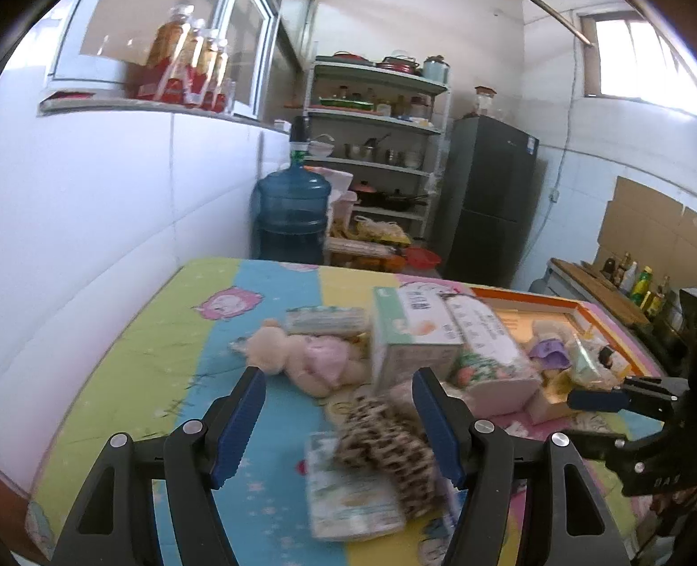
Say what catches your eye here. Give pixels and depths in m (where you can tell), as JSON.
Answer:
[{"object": "colourful cloth", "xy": [137, 351], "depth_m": 0.222}, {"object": "shelf rack", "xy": [378, 137], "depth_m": 1.981}, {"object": "green tissue box", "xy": [409, 337], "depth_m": 0.206}, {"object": "blue water jug", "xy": [293, 212]}, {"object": "leopard-print soft toy", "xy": [387, 444], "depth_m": 0.134}, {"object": "dark fridge", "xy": [490, 195], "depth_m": 1.735}]

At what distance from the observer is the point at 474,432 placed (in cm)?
6.9

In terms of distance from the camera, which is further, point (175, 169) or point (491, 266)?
point (491, 266)

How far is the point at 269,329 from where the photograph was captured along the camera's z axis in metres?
0.23

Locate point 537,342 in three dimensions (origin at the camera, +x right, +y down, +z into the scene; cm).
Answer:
(23.3, 6.9, 27.4)

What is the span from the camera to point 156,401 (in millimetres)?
179

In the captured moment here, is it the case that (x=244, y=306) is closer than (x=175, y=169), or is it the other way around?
(x=244, y=306)

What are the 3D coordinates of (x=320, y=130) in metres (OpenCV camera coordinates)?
(-0.210, -1.209, 1.934)

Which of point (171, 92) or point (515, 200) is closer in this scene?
point (171, 92)

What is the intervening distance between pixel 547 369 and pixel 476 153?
71.16 inches

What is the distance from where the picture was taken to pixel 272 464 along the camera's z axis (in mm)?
157

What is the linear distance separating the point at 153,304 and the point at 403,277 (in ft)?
1.26

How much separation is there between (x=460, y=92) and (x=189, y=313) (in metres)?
2.54

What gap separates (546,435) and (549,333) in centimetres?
14.1

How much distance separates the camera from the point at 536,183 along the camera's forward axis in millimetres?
1794

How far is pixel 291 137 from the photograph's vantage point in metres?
0.84

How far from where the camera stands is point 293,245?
3.208 feet

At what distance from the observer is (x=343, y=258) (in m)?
1.04
